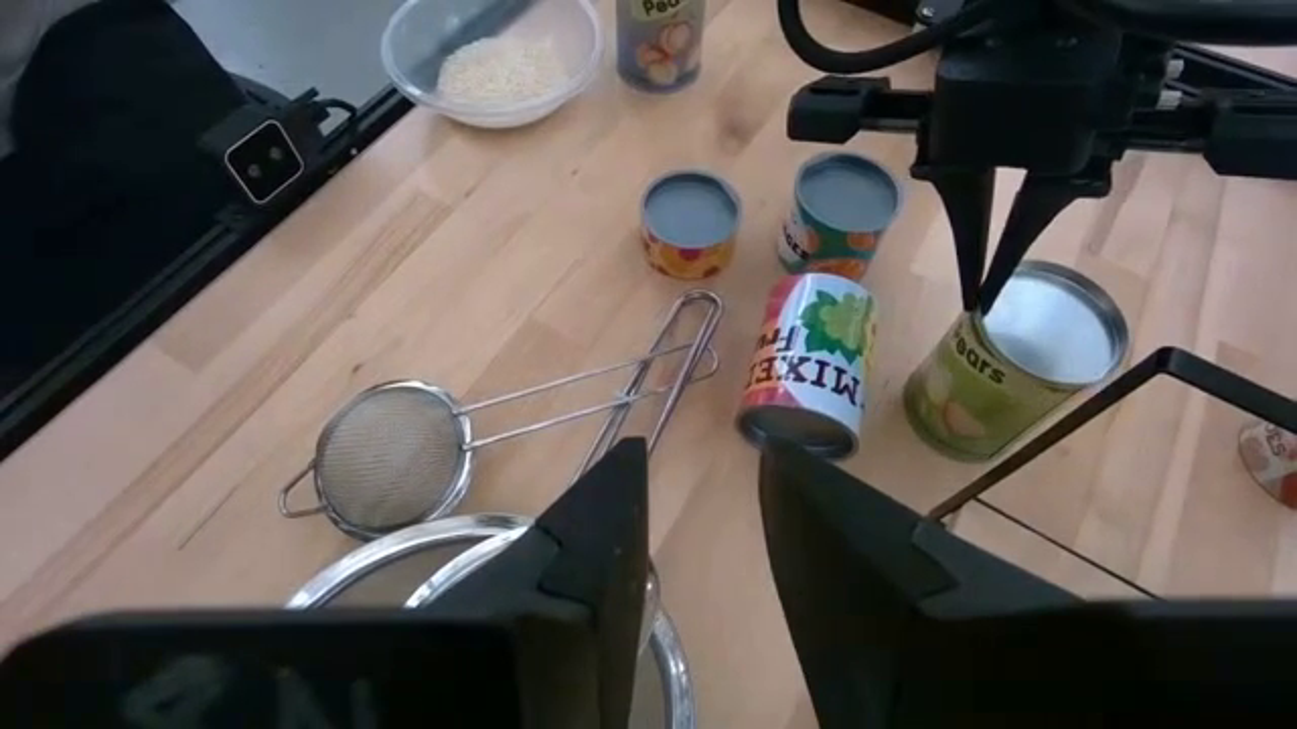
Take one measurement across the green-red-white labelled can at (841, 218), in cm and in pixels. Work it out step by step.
Actual size ~ 5.2 cm
Opposite edges: (794, 205), (881, 230)
Apparent size = sqrt((881 - 794)**2 + (230 - 205)**2) = 91 px
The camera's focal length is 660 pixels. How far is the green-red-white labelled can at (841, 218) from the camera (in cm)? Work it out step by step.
Depth = focal length * actual size / apparent size = 660 * 5.2 / 91 = 37.7 cm
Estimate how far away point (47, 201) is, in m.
0.49
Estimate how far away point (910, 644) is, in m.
0.06
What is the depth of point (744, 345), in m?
0.40
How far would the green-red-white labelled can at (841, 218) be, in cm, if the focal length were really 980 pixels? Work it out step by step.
Depth = focal length * actual size / apparent size = 980 * 5.2 / 91 = 56.0 cm
